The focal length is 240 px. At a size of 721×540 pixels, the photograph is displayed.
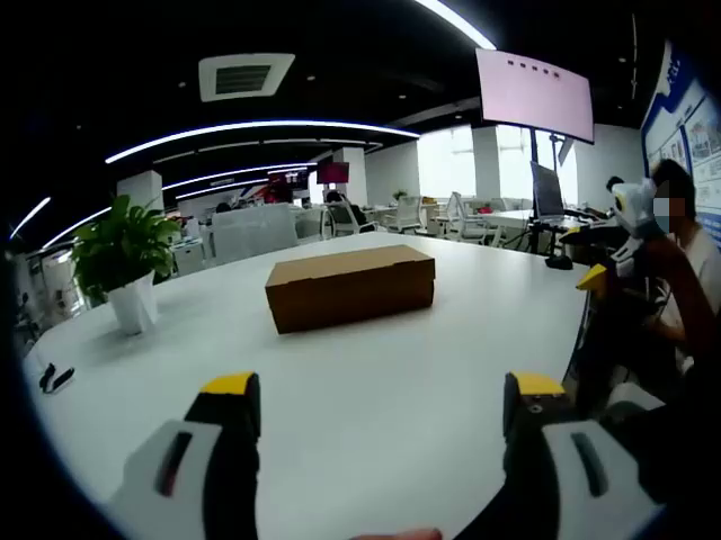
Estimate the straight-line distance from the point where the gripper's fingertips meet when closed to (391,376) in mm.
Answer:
175

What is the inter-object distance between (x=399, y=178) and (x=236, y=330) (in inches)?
243.31

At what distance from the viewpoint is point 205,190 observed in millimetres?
4643

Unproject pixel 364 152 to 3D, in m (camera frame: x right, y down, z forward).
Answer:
(-0.304, -3.298, 5.906)

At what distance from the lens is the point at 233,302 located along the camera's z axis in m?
0.53

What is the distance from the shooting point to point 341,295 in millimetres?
404

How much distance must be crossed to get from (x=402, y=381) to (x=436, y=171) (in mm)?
5836

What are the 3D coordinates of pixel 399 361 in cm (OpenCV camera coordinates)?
(3.2, 12.0, 30.6)

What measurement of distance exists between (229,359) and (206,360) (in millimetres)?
47

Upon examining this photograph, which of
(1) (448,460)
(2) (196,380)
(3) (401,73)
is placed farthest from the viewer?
(3) (401,73)

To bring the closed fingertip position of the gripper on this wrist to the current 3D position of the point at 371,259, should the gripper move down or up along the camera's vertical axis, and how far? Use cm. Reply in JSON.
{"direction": "up", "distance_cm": 7.7}

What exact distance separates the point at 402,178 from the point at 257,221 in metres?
5.35

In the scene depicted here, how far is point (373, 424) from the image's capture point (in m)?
0.21

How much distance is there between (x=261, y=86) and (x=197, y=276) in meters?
2.66

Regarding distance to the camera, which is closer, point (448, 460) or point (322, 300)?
point (448, 460)

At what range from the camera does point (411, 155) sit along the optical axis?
18.020ft

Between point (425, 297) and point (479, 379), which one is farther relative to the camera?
point (425, 297)

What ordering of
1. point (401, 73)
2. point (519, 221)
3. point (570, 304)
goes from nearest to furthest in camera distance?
point (570, 304) → point (519, 221) → point (401, 73)

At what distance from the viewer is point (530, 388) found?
0.08 meters

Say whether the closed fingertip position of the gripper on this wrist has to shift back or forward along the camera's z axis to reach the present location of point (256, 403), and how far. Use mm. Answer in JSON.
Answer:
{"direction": "back", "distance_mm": 35}

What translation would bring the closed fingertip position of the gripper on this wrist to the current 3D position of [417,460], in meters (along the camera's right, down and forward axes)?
(0.040, 0.117, 0.036)

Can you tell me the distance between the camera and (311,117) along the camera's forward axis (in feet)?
12.23

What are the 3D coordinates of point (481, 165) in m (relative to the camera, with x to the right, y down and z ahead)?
(2.297, -2.321, 4.410)

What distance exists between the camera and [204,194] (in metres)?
4.68

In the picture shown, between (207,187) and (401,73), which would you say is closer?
(401,73)

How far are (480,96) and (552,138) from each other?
3.824 ft

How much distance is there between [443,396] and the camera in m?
0.23
